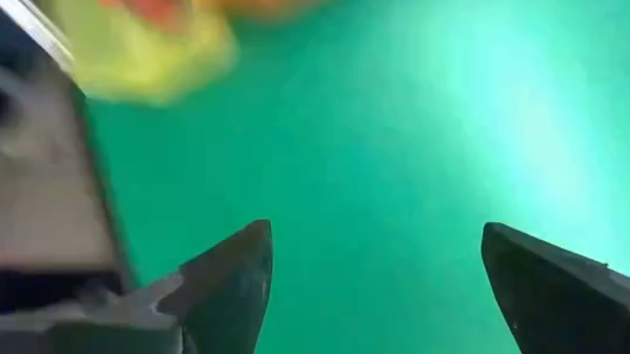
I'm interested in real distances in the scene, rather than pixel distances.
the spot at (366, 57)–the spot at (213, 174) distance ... 17 cm
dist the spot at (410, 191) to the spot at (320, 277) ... 10 cm
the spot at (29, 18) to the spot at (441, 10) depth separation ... 10 cm
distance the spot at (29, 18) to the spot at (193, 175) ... 23 cm
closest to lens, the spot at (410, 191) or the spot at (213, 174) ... the spot at (410, 191)
